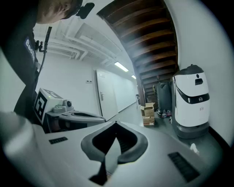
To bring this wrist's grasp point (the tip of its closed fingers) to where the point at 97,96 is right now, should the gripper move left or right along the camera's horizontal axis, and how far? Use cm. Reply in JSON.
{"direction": "left", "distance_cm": 67.0}

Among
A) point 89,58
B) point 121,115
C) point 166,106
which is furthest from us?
point 121,115

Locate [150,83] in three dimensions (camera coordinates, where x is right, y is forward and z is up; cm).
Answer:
(131.1, 193.4, 34.6)

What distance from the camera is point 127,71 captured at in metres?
3.719

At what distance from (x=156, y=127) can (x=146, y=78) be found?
1.467m

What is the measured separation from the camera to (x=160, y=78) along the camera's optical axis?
1.524 m

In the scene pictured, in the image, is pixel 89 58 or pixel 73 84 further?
pixel 89 58

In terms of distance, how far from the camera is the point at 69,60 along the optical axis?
122.8 centimetres

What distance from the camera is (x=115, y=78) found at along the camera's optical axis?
2.878 metres

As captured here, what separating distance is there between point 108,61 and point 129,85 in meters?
2.445

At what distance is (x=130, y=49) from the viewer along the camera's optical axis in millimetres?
1180

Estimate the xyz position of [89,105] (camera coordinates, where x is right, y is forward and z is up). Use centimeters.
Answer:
(-84.0, 154.7, -39.7)

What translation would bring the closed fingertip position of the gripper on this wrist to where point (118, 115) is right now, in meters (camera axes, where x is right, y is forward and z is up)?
(0.062, 2.331, -0.991)

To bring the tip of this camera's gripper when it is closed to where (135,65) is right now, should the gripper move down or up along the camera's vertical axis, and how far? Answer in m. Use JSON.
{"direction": "up", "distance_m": 0.838}

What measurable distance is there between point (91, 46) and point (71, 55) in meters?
0.707

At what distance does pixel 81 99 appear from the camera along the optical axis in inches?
55.44

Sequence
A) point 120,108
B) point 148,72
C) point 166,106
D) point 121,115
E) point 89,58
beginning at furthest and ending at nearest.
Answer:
point 120,108 → point 121,115 → point 89,58 → point 148,72 → point 166,106

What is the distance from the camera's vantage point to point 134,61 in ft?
4.773

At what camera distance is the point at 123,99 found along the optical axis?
3.129 metres

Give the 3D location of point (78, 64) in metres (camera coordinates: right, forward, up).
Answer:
(-1.234, 1.454, 0.901)

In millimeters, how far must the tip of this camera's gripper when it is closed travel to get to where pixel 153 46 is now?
1656

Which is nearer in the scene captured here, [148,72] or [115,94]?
[148,72]

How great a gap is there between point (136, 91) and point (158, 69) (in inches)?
156.27

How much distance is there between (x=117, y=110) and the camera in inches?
99.53

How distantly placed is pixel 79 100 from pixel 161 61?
253.4cm

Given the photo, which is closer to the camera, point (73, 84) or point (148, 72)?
point (73, 84)

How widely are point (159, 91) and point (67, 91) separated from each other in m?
2.529
